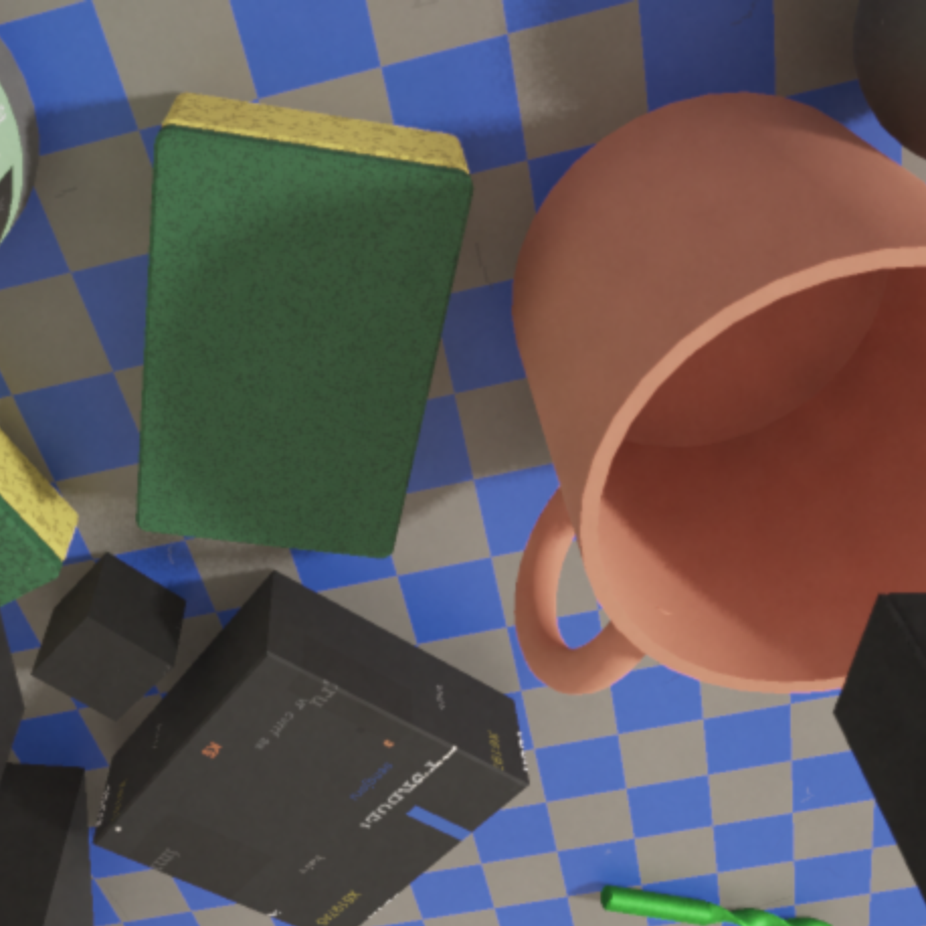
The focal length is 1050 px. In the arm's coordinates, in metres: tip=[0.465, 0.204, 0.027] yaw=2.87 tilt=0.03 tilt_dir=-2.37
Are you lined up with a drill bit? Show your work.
Drill bit: pixel (708, 912)
Spot straight below the gripper: (398, 313)
Error right in the picture: about 0.120 m
Error up in the picture: about -0.249 m
Picture right, in the arm's axes = (cos(yaw), sin(yaw)) = (cos(2.87), sin(2.87)) = (-0.963, 0.268)
Picture up, in the arm's axes = (-sin(yaw), cos(yaw)) = (-0.268, -0.963)
Move = error right * picture right + error up * picture up = 0.120 * (-0.963, 0.268) + (-0.249) * (-0.268, -0.963) = (-0.049, 0.272) m
Target = tip + move = (0.465, 0.204) + (-0.049, 0.272) = (0.416, 0.476) m
Length of the move = sqrt((-0.049)^2 + 0.272^2) = 0.276 m
Lined up (within 0.02 m)? 0.276 >= 0.02, so no
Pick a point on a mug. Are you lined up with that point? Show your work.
Mug: pixel (775, 413)
Spot straight below the gripper: (398, 313)
Error right in the picture: about 0.098 m
Error up in the picture: about -0.040 m
Picture right, in the arm's axes = (cos(yaw), sin(yaw)) = (cos(2.87), sin(2.87)) = (-0.963, 0.268)
Picture up, in the arm's axes = (-sin(yaw), cos(yaw)) = (-0.268, -0.963)
Move = error right * picture right + error up * picture up = 0.098 * (-0.963, 0.268) + (-0.040) * (-0.268, -0.963) = (-0.084, 0.065) m
Target = tip + move = (0.465, 0.204) + (-0.084, 0.065) = (0.381, 0.269) m
Length of the move = sqrt((-0.084)^2 + 0.065^2) = 0.106 m
Lined up (within 0.02 m)? 0.106 >= 0.02, so no
